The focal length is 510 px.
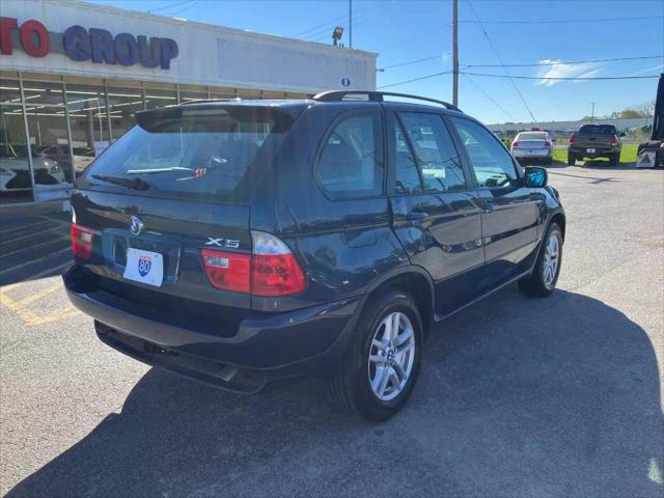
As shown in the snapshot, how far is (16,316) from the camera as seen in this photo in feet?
15.2

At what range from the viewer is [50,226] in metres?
9.52

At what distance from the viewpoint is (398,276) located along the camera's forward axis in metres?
2.92

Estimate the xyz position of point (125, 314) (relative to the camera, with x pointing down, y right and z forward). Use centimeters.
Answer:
(35, -108, 270)

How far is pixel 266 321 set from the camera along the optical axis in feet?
7.59

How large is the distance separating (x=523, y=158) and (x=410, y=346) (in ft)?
75.2

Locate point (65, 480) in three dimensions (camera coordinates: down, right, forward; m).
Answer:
(1.11, -1.27, 2.46)

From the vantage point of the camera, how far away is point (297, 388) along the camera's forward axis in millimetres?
3326

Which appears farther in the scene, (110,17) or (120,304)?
(110,17)

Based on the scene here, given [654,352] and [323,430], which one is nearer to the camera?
[323,430]

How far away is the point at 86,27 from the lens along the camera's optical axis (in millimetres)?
11719

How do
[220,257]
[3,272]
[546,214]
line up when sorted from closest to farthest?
[220,257], [546,214], [3,272]

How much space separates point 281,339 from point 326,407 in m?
0.99

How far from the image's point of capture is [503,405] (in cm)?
317

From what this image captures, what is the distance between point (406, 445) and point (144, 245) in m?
1.74

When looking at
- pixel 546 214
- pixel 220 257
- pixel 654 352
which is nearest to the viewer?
pixel 220 257

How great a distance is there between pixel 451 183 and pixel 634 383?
181cm

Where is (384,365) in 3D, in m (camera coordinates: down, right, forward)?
(0.67, 0.30, 2.97)

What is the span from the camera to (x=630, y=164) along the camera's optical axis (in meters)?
24.9

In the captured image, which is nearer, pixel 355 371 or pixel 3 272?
pixel 355 371

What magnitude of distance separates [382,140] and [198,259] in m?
1.28

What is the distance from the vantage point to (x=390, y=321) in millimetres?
2947

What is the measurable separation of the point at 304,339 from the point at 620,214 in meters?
9.76
